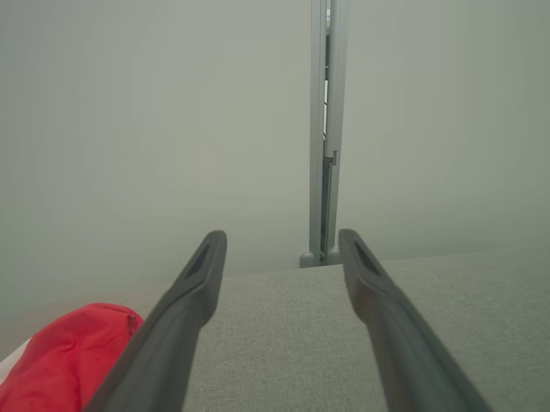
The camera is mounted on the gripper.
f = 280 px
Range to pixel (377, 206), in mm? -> about 719 mm
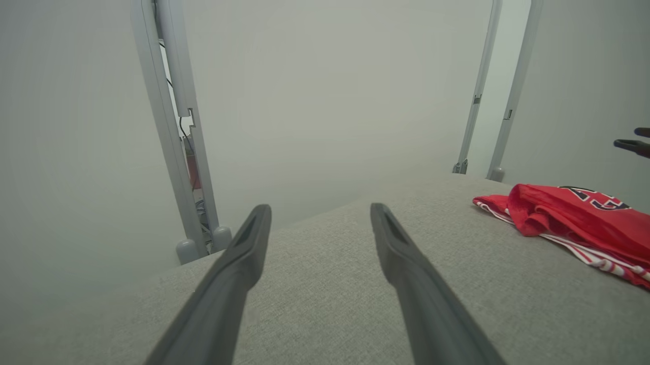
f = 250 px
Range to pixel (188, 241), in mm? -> about 531 mm
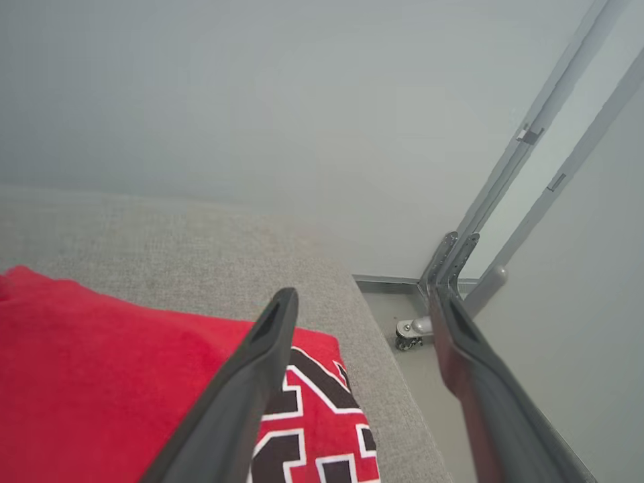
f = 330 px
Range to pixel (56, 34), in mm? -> about 446 mm
